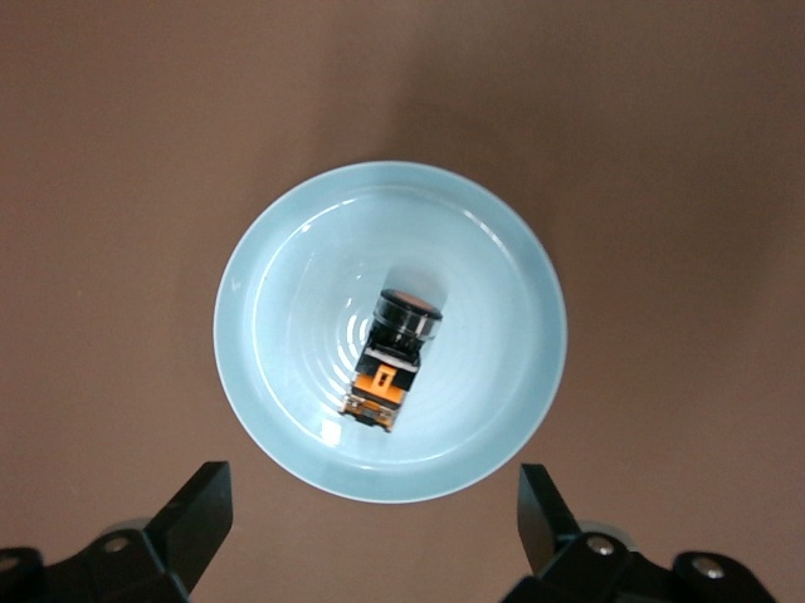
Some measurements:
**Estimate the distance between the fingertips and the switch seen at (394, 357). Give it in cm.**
The fingertips are 8.3 centimetres from the switch seen at (394, 357).

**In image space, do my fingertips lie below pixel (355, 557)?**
No.

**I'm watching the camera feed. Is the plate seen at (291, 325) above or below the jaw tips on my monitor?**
In the picture, the plate seen at (291, 325) is above the jaw tips.

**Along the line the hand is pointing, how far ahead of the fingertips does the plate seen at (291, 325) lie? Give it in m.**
The plate seen at (291, 325): 0.108 metres.

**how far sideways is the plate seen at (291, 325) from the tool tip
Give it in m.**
My estimate is 0.053 metres to the left.

